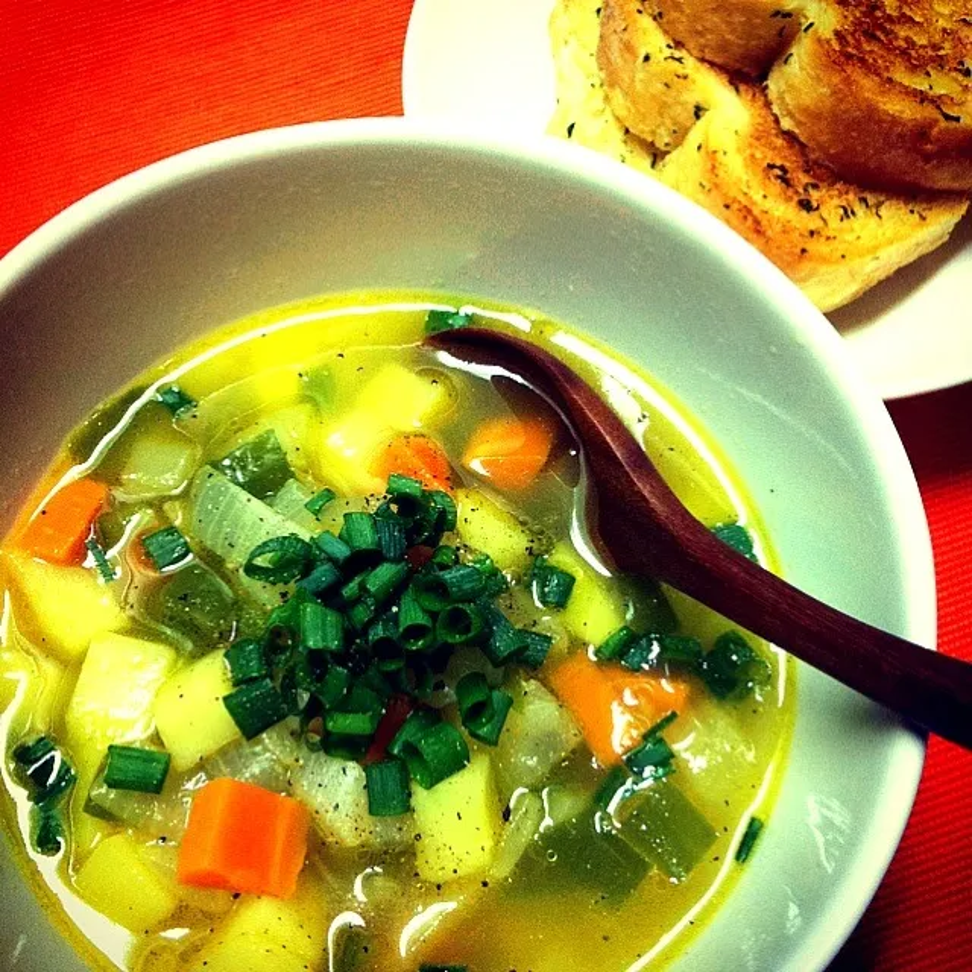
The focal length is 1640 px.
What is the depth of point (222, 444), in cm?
24.9
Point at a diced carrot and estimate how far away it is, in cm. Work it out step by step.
Pixel: (614, 702)
Opposite edges: (547, 682), (682, 711)
Size in the image = sqrt((682 - 547)^2 + (711 - 682)^2) = 138 px
Physical size ≈ 2.0 cm
Distance from the camera = focal length * physical size / size in the image = 1640 * 2.0 / 138 = 23.8 cm
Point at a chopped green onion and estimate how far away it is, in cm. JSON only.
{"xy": [430, 747], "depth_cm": 22.2}
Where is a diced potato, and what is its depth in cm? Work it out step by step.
Pixel: (114, 696)
Opposite edges: (79, 773), (145, 640)
Size in the image = sqrt((145 - 79)^2 + (773 - 640)^2) = 148 px
Physical size ≈ 2.1 cm
Distance from the camera = focal length * physical size / size in the image = 1640 * 2.1 / 148 = 23.3 cm
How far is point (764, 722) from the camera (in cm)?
23.1
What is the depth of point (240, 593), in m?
0.24
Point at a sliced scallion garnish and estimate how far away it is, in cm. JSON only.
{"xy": [135, 769], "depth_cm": 22.4}
